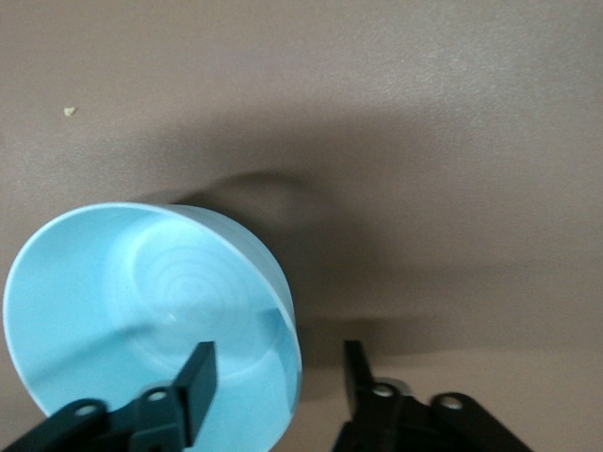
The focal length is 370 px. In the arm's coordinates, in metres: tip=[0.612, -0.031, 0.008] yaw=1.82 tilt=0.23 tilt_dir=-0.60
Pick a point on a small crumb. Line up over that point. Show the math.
Small crumb: at (70, 112)
Spot straight below the gripper: (279, 360)
Gap right in the picture ≈ -0.094 m
Gap up in the picture ≈ 0.110 m
Picture right, in the arm's axes = (cos(yaw), sin(yaw)) = (cos(1.82), sin(1.82)) = (-0.247, 0.969)
Picture up, in the arm's axes = (-sin(yaw), cos(yaw)) = (-0.969, -0.247)
Move = gap right × picture right + gap up × picture up = -0.094 × (-0.247, 0.969) + 0.110 × (-0.969, -0.247) = (-0.083, -0.118) m
Goal = tip + move = (0.612, -0.031) + (-0.083, -0.118) = (0.529, -0.149) m
Length of the move = √((-0.083)² + (-0.118)²) = 0.144 m
Lined up to begin with (within 0.02 m)? 0.144 ≥ 0.02, so no
